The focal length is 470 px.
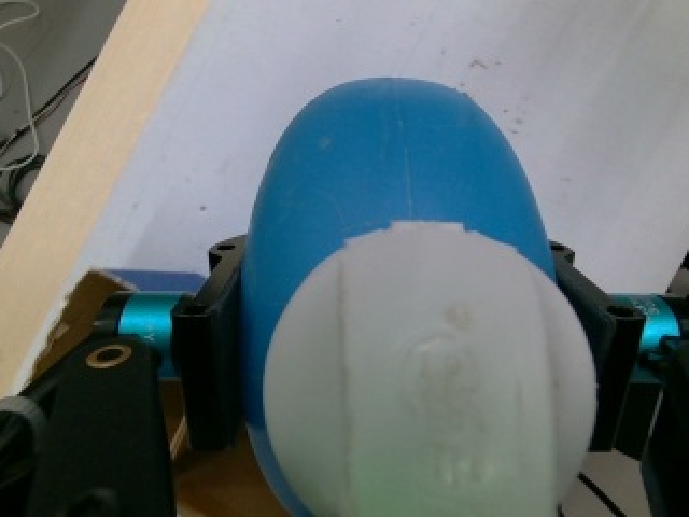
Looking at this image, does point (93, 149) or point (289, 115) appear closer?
point (289, 115)

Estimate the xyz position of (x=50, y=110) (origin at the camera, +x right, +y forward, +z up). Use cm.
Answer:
(-76.1, 120.0, 38.2)

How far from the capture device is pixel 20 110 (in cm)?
120.9

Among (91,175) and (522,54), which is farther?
(91,175)

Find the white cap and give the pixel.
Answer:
[433,373]

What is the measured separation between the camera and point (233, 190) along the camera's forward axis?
0.451 meters

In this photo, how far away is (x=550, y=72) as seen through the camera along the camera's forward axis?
0.427m

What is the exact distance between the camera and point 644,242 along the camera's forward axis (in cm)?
41.5

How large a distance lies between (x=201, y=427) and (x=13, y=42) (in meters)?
1.526

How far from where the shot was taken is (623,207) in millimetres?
418

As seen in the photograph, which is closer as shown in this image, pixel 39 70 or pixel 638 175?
pixel 638 175

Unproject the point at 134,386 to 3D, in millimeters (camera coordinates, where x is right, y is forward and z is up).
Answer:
(-29, 64, -18)

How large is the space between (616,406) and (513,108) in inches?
15.69

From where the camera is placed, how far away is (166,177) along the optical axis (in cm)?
45.8

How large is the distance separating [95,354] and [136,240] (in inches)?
16.67

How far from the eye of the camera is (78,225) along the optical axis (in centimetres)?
47.9

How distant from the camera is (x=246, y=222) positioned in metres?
0.450

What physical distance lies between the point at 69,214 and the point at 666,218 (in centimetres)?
57.5
